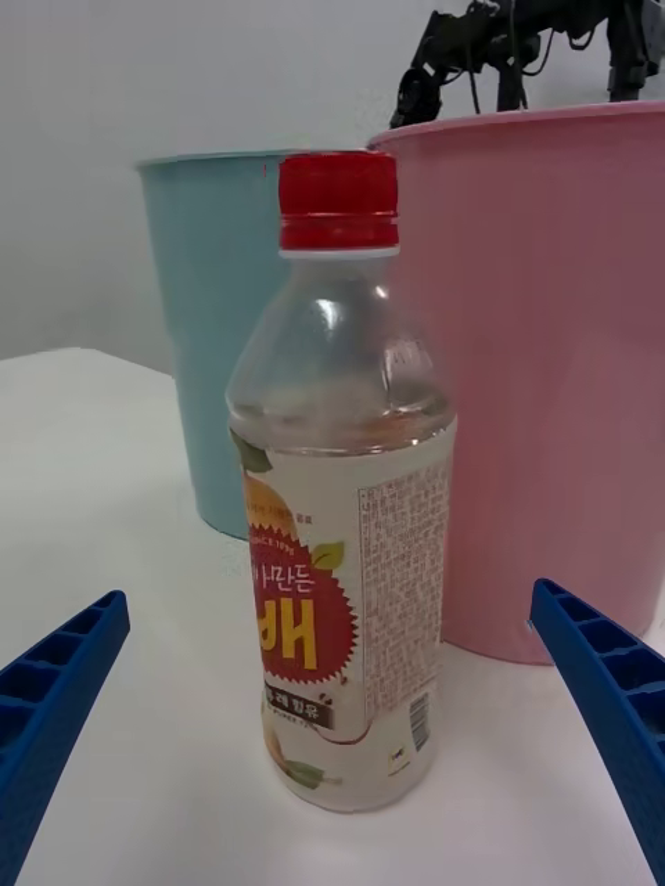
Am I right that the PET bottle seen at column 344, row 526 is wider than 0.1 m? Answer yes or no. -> no
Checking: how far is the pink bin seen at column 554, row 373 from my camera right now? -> 0.190 m
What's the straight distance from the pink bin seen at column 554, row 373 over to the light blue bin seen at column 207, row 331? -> 0.182 m
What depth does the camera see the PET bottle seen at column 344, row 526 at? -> 0.143 m
